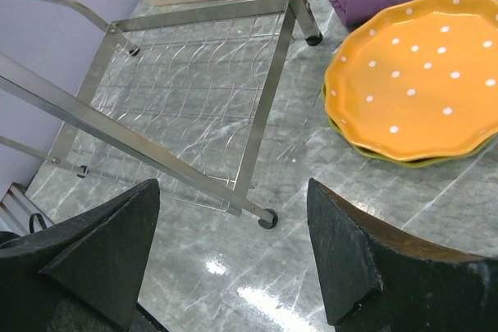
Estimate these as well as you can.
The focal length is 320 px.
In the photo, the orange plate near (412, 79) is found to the right of the gripper.
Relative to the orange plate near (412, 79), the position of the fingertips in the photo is lower.
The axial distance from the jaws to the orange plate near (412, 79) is 19.6cm.
